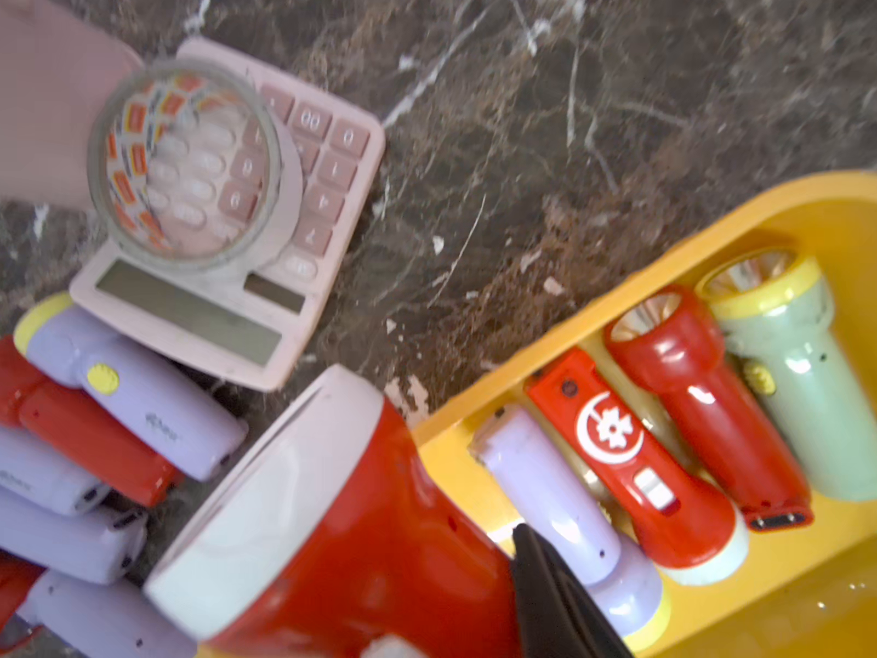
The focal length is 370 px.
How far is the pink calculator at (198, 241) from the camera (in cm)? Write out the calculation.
True span ≈ 14.1 cm
Endpoints: (155, 349), (269, 66)
Span in the image = √((269 - 155)² + (349 - 66)²) = 305 px
Depth = focal length · true span / span in the image = 370 · 14.1 / 305 = 17.1 cm
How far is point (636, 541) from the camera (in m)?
0.191
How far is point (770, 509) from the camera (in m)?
0.178
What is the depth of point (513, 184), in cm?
19.9
